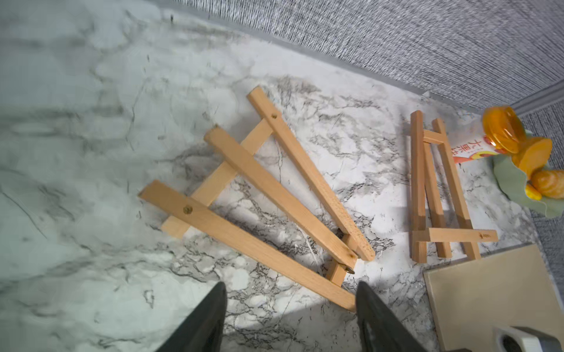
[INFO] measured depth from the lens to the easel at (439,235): 12.0 inches.
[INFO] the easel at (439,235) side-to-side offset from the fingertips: Right 9.2 inches.
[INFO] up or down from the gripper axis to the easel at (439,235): Down.
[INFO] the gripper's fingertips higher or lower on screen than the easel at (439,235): Lower.
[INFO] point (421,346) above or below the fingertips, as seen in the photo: Below.
